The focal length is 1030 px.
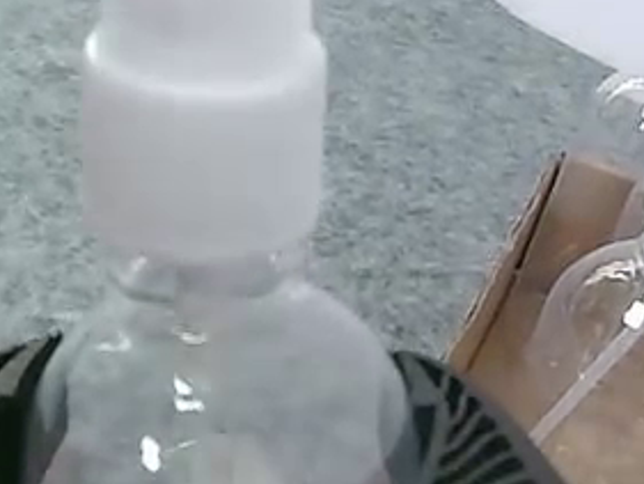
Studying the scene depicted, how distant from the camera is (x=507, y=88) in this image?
42.8 cm

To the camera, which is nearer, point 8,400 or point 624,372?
point 8,400

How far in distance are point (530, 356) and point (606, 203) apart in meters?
0.050

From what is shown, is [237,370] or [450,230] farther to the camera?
[450,230]

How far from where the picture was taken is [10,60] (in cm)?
35.3

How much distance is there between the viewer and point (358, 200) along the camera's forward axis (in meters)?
0.345

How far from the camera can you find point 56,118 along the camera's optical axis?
33.7 centimetres

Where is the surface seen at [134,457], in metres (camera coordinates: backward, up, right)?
(-0.105, -0.022, -0.019)

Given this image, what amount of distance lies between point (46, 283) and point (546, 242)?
0.503 feet

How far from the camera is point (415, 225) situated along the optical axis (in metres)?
0.343

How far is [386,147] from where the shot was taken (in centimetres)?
37.2

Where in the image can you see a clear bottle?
(211, 411)

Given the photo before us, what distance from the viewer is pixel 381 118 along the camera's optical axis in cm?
38.7

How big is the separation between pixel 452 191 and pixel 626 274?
0.537 ft

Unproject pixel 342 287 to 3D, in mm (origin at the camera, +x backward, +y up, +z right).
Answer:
(-312, -14, 6)

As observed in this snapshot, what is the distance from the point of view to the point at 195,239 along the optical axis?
9.5 centimetres

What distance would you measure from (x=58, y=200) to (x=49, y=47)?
0.279 feet

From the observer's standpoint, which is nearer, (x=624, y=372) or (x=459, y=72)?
(x=624, y=372)
